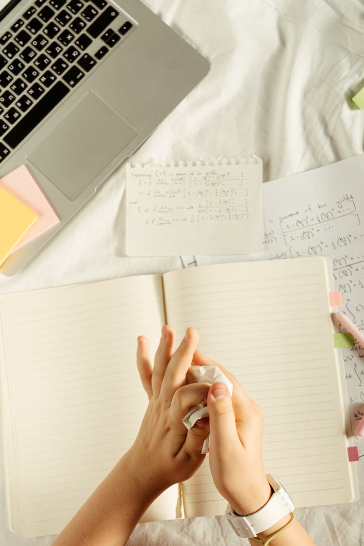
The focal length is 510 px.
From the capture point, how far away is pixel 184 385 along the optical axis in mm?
484

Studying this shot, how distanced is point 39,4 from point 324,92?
0.38 meters

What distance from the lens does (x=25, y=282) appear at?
25.4 inches

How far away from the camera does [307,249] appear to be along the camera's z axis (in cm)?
63

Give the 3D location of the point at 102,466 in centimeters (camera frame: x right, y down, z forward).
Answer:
(-9, 23, 60)

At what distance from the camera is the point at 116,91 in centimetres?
64

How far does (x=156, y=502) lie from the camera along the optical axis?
0.59 metres

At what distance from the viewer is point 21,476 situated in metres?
0.61

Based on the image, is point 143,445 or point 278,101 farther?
point 278,101

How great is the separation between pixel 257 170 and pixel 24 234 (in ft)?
1.00

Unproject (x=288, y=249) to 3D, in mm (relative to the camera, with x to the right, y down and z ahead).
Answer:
(133, -29, 636)

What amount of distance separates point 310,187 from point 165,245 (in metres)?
0.20

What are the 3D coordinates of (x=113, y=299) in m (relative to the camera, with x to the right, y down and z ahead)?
(-0.08, 0.03, 0.62)

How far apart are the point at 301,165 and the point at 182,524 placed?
468mm

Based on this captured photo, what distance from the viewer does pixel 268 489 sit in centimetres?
48

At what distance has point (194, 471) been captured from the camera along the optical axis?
21.0 inches

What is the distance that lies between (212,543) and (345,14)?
676mm

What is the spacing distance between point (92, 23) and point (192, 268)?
33 centimetres

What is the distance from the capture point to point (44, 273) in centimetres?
65

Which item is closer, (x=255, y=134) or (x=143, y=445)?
(x=143, y=445)

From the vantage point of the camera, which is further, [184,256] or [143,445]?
[184,256]
